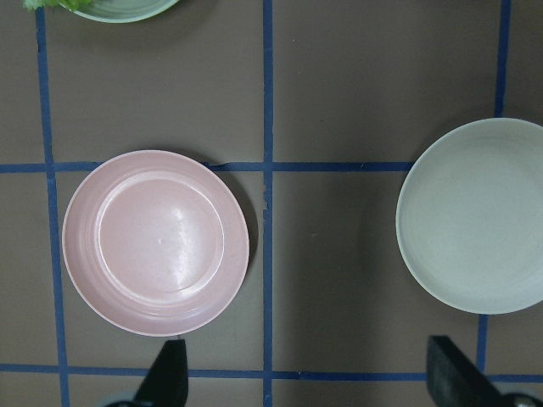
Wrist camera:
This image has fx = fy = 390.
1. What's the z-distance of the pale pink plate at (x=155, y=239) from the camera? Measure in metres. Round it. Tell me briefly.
The pale pink plate at (x=155, y=239) is at a depth of 0.44 m.
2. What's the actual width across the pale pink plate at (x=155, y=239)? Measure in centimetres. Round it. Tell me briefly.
Edge to edge, the pale pink plate at (x=155, y=239) spans 20 cm.
